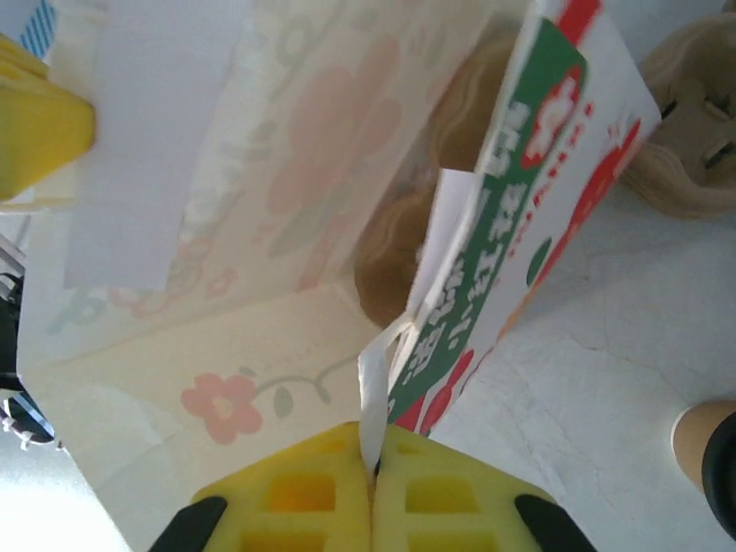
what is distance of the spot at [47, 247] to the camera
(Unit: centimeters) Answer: 16.1 centimeters
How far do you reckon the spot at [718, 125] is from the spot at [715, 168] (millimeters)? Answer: 30 millimeters
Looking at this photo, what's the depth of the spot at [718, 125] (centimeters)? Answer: 30.1 centimeters
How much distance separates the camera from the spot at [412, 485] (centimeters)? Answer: 6.9 centimeters
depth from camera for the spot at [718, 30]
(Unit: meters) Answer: 0.273 meters
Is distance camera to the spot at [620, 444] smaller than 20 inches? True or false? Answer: True
